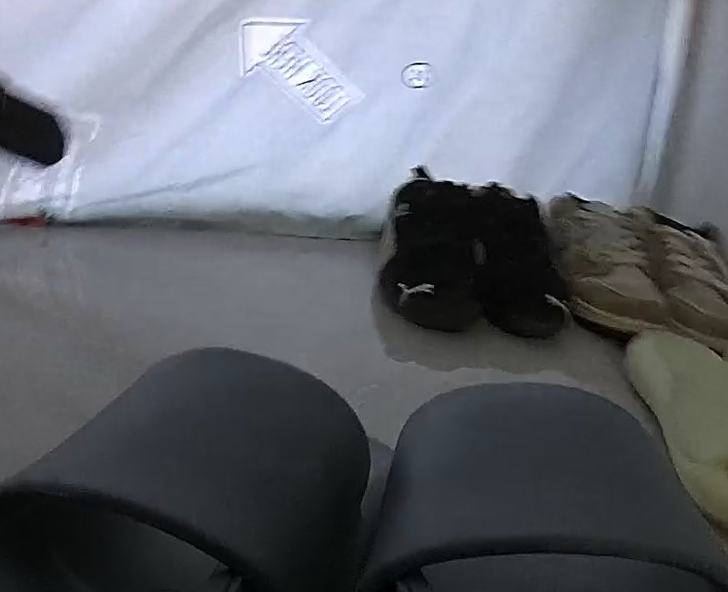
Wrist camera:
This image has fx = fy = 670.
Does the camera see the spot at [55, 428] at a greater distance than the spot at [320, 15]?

no

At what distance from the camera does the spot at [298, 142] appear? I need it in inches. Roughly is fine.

29

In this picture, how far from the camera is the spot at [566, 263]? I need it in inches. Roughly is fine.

25

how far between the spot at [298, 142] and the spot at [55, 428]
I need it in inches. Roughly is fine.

18

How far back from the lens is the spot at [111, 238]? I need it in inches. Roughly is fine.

25

